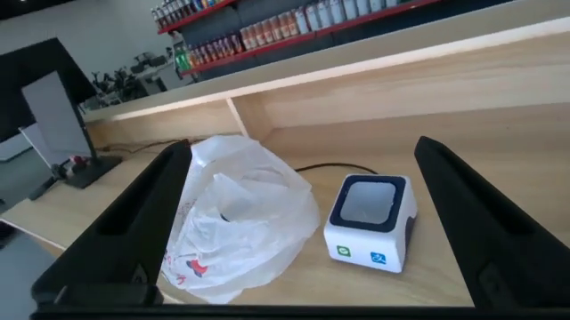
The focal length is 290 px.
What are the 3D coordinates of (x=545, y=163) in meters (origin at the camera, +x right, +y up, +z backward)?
(0.377, -0.006, -0.425)

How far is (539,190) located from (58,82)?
122.7 cm

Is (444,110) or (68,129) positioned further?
(68,129)

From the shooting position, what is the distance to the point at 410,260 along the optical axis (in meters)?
0.376

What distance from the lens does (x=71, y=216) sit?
86.9 cm

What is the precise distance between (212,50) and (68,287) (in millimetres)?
2695

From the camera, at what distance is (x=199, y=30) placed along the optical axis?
2536mm

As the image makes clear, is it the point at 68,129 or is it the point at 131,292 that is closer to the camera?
the point at 131,292

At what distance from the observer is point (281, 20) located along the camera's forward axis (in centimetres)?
208.8

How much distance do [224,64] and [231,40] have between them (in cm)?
24.5

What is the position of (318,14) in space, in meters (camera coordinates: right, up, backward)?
(0.219, 0.949, -1.925)

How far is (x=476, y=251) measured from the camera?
0.085 m

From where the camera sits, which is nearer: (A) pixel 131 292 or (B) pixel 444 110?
(A) pixel 131 292

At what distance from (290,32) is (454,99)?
1744 millimetres

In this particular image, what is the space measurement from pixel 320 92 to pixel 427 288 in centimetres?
49.6

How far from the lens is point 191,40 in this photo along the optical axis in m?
2.630

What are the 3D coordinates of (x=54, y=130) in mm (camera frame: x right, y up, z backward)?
(-885, 110, -1121)

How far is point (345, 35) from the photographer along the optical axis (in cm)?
203.4

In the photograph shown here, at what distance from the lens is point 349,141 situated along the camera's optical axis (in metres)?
0.659

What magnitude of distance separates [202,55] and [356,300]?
2.599 metres

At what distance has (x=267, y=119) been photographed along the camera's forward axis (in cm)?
84.1

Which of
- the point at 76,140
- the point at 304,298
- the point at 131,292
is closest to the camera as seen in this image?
the point at 131,292

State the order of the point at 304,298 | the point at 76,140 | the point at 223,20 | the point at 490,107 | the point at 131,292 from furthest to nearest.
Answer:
the point at 223,20
the point at 76,140
the point at 490,107
the point at 304,298
the point at 131,292
